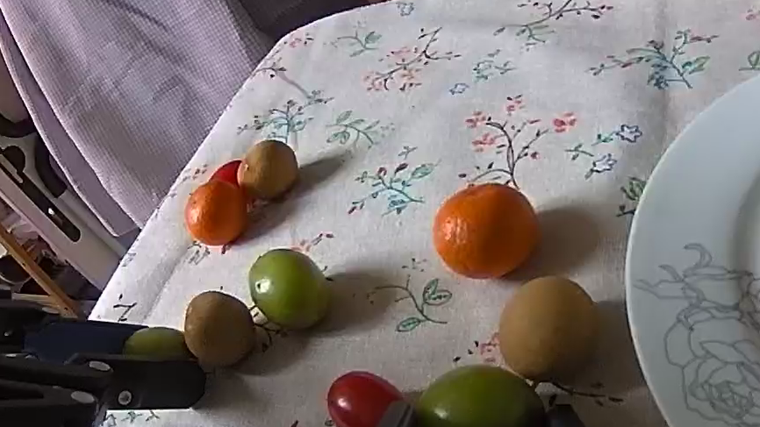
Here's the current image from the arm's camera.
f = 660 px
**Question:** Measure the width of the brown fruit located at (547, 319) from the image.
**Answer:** 2.7 centimetres

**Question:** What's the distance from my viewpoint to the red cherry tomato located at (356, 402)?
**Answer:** 18.2 centimetres

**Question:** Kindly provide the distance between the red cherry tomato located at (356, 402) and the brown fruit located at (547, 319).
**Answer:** 5.9 centimetres

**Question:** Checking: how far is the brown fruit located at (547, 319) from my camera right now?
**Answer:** 17.0 centimetres

